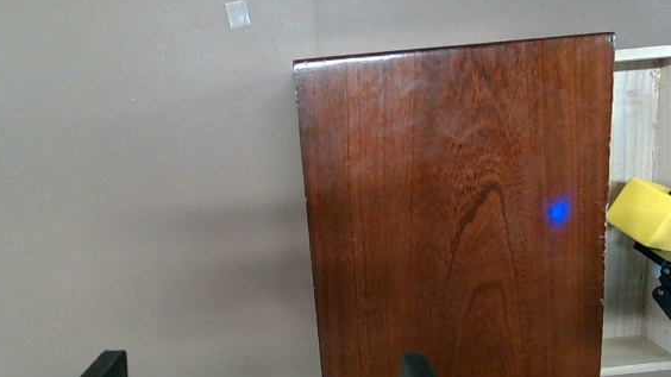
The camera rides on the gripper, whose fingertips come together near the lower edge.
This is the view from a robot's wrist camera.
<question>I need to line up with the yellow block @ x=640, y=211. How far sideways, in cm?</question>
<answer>Right by 35 centimetres.</answer>
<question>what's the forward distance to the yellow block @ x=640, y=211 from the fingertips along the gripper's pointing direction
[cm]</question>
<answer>About 28 centimetres.</answer>
